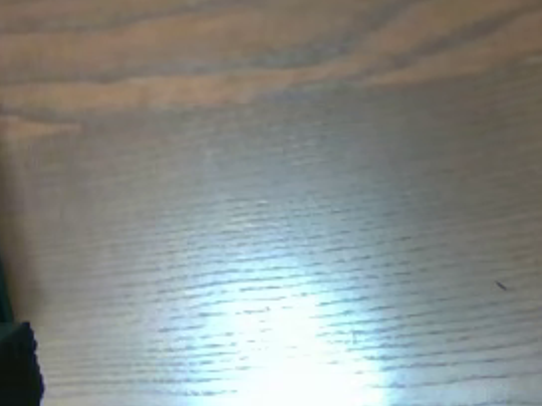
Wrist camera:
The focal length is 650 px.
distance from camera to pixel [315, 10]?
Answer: 288 millimetres
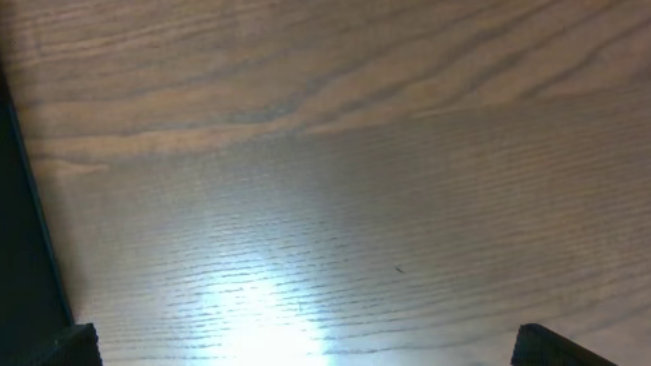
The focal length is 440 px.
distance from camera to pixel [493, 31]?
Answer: 276 millimetres
